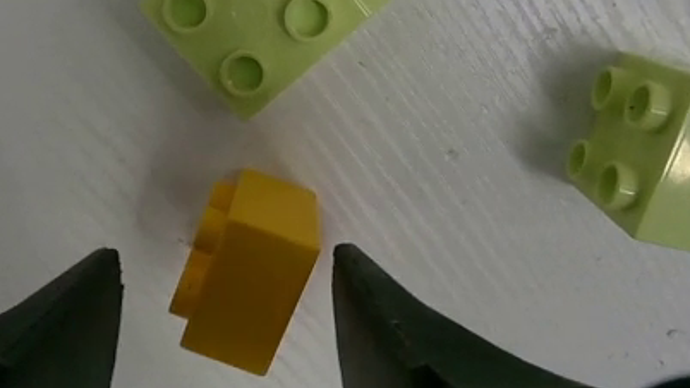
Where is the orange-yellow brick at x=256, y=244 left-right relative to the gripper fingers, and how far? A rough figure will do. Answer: 6 millimeters right.
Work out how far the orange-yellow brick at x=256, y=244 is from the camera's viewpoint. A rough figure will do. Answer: About 131 millimeters.
